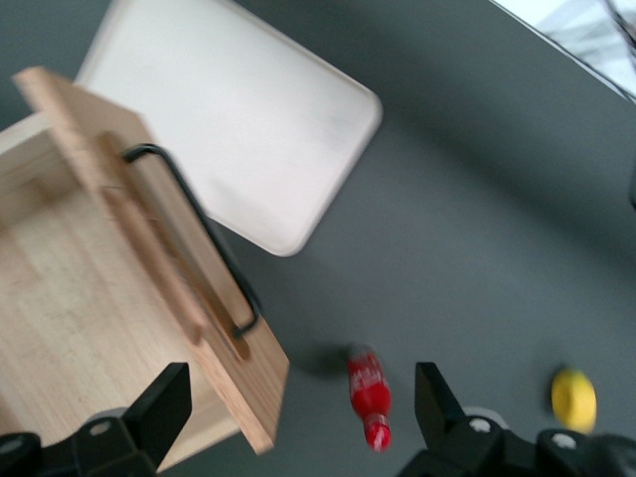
Operator: The spot at (314, 376) vs the drawer located at (89, 298): is the first one farther from the camera? Write 1 for yes and 0 for no.
Robot: 1
Operator: Which is further off, the spot at (391, 445) or the spot at (128, 78)?
Robot: spot at (391, 445)
